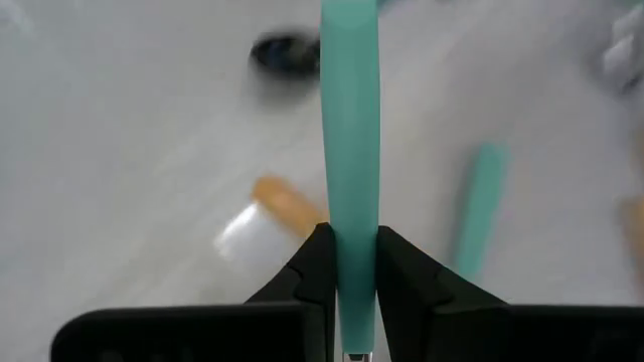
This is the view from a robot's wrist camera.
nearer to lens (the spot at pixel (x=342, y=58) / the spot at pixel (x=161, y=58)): The spot at pixel (x=342, y=58)
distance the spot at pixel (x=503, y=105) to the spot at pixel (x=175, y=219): 24.7 centimetres
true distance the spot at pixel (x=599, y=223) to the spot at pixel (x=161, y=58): 32.8 centimetres
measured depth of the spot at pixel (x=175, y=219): 19.1 centimetres
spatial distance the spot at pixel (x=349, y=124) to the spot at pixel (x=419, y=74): 18.9 centimetres
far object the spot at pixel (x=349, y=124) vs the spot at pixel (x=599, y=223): The spot at pixel (x=599, y=223)
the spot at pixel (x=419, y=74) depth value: 24.6 centimetres
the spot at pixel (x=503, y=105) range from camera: 25.0 centimetres
